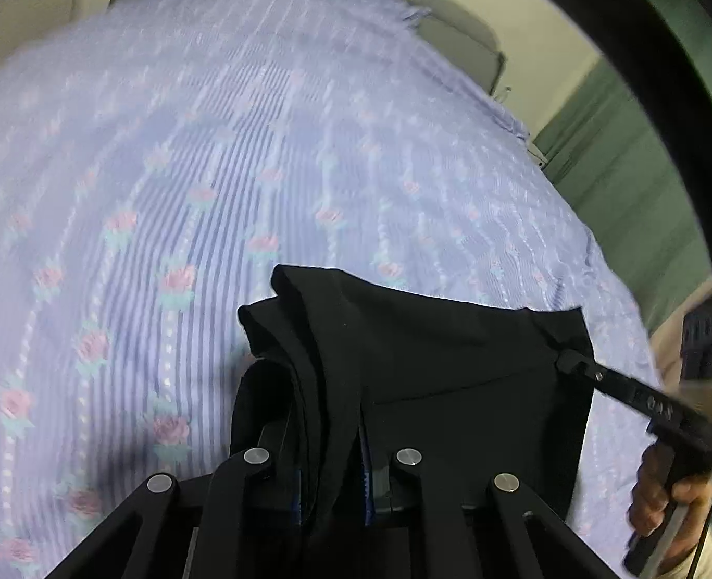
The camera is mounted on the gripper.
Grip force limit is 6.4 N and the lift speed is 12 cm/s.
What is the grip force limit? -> 6.4 N
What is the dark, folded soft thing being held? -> A piece of black fabric
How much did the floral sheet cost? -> The photo can't show what the sheet cost.
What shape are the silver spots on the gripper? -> Round
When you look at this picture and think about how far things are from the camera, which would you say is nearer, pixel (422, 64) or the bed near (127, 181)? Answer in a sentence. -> Between pixel (422, 64) and the bed near (127, 181), the one closer to the camera is the bed near (127, 181).
